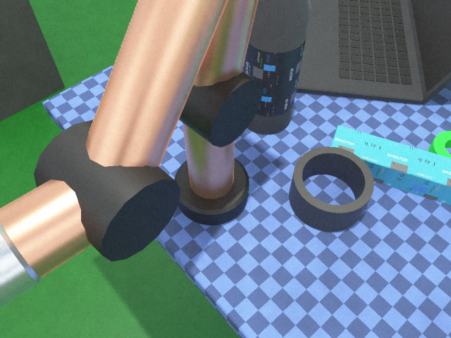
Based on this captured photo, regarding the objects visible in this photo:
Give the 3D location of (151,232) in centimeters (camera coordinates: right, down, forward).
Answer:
(-5.6, 4.8, 32.4)

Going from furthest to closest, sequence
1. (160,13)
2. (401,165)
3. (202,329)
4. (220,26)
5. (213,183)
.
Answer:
(202,329), (401,165), (213,183), (220,26), (160,13)

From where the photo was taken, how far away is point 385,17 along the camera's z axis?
764 mm

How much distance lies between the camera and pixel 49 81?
1714 millimetres

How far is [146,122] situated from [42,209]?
0.088 meters

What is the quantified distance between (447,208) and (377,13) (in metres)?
0.393

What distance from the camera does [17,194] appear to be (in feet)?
4.887

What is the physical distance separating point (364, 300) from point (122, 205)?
1.096 ft

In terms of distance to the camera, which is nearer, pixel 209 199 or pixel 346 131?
pixel 209 199

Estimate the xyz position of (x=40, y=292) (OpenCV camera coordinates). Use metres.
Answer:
(-0.554, 0.370, 1.293)

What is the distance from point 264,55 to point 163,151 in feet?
0.820

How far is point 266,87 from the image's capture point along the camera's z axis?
1.805 ft

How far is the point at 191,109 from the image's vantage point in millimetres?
386

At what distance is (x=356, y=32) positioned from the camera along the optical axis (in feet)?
2.426

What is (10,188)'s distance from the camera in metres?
1.504

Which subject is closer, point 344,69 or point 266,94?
point 266,94

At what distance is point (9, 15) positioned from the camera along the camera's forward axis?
4.729 feet
